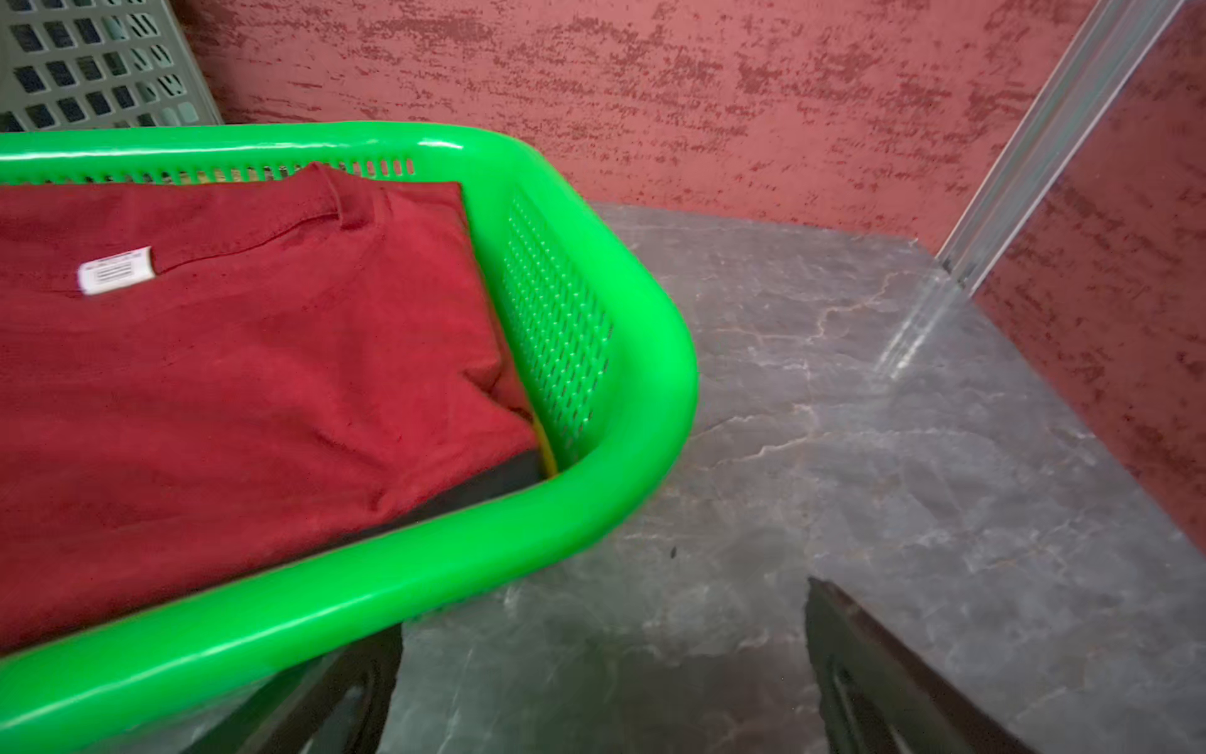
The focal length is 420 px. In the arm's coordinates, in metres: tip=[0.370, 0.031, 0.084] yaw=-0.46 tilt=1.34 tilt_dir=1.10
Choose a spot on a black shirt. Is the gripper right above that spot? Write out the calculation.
Black shirt: pixel (482, 485)
Where the gripper would land: (586, 715)
Offset right in the picture ≈ -0.035 m
Offset up in the picture ≈ 0.036 m
Picture right, in the arm's axes = (cos(yaw), sin(yaw)) = (cos(-0.46), sin(-0.46)) = (0.896, -0.444)
Picture up, in the arm's axes = (-sin(yaw), cos(yaw)) = (0.444, 0.896)
Move = offset right × picture right + offset up × picture up = -0.035 × (0.896, -0.444) + 0.036 × (0.444, 0.896) = (-0.015, 0.048) m
Target = tip + move = (0.370, 0.031) + (-0.015, 0.048) = (0.355, 0.079) m
Distance to move = √((-0.015)² + 0.048²) = 0.050 m
Lined up (within 0.02 m)? 0.050 ≥ 0.02, so no
